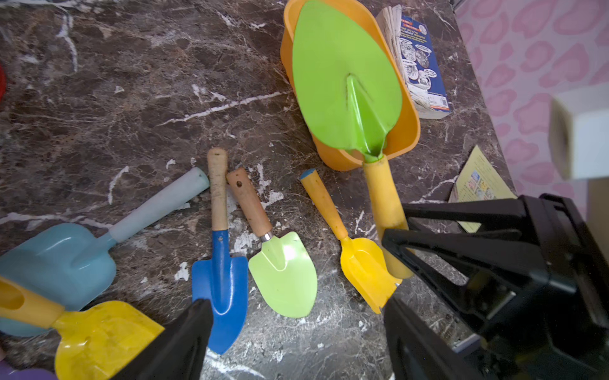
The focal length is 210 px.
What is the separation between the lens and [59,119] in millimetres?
228

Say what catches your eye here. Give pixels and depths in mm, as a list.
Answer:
- light blue plastic scoop [59,263]: 197 mm

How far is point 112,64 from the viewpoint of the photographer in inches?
10.13

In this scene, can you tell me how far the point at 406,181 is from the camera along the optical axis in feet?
1.25

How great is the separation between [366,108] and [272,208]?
18.3 centimetres

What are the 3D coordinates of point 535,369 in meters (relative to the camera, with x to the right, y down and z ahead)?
(0.125, 0.089, 0.112)

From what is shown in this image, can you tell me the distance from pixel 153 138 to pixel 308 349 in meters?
0.31

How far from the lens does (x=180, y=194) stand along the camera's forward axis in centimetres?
22.8

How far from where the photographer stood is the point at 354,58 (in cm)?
14.0

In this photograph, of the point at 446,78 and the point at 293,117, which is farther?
the point at 446,78

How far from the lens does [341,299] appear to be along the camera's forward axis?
29.5cm

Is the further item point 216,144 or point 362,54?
point 216,144

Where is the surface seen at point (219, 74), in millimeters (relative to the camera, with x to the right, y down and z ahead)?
(-110, -151, 302)

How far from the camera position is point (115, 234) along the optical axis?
8.23 inches

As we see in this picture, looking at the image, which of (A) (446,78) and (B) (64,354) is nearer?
(B) (64,354)

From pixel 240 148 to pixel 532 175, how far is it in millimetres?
711

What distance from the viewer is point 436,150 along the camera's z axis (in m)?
0.43

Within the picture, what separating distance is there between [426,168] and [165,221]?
43.4 cm
